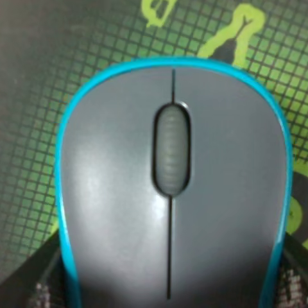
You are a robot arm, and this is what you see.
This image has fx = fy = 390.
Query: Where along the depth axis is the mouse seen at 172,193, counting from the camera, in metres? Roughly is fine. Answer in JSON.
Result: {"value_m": 0.10}
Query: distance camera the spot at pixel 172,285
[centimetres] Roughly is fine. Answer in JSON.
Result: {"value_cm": 10}
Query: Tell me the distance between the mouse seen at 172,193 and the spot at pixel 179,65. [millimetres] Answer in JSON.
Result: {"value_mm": 34}
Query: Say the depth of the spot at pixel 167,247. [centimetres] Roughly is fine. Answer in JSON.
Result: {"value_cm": 10}
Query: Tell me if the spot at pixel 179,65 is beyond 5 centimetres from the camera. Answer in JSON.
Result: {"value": true}
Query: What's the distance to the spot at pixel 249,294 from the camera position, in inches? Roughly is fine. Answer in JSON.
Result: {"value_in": 4}
